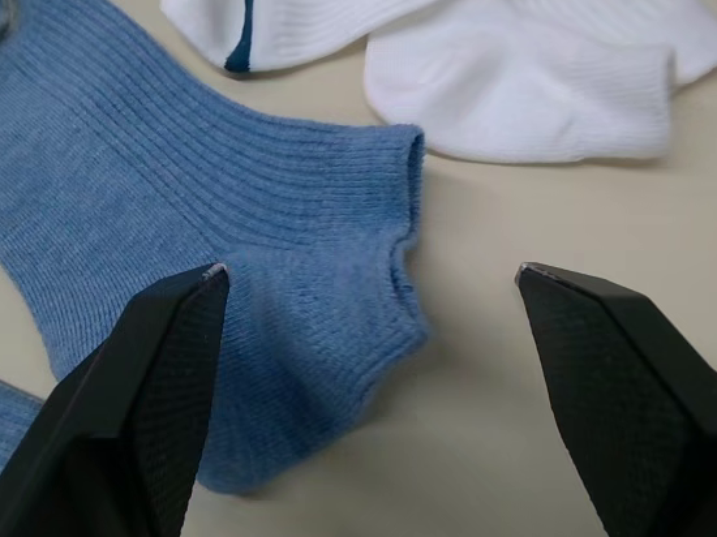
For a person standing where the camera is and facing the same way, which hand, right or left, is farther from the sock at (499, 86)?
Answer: left
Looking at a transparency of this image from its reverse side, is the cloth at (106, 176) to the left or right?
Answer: right
